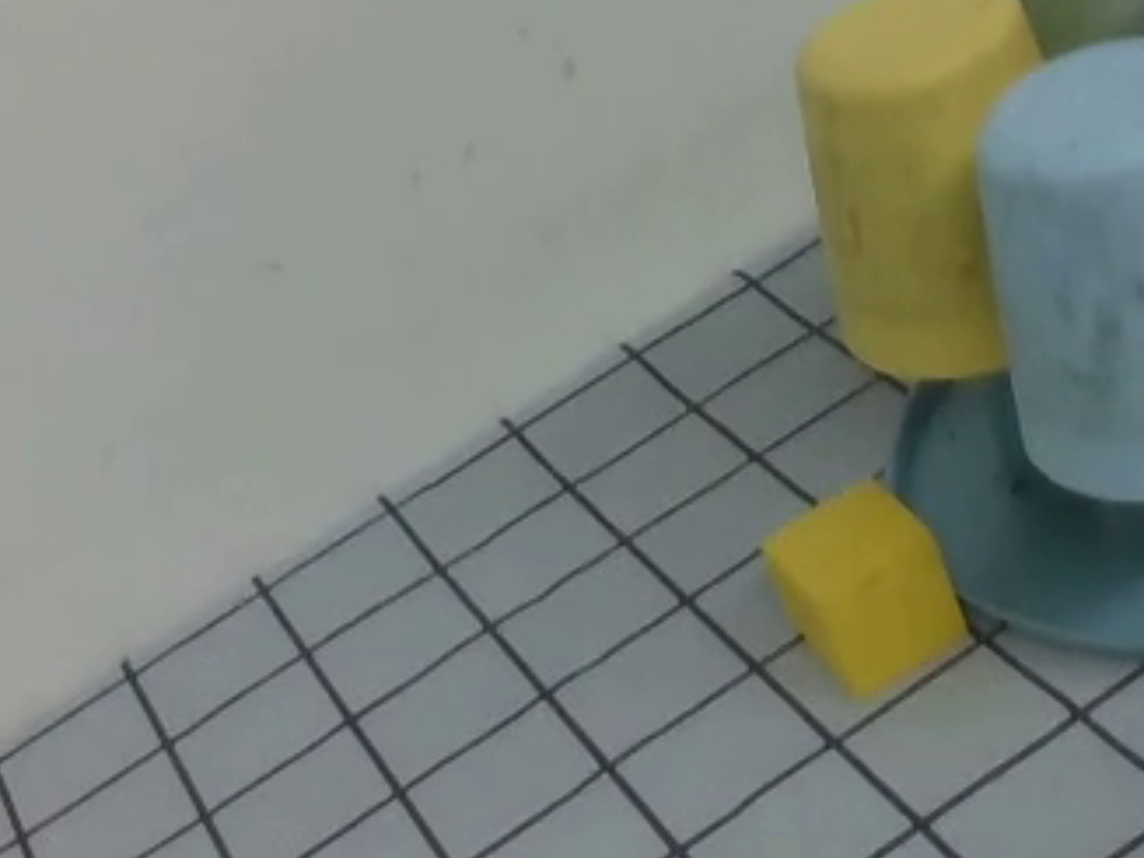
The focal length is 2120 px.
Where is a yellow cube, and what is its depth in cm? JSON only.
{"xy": [858, 565], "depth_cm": 59.2}
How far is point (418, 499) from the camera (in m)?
0.772
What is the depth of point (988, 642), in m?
0.608
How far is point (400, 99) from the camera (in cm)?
71.0
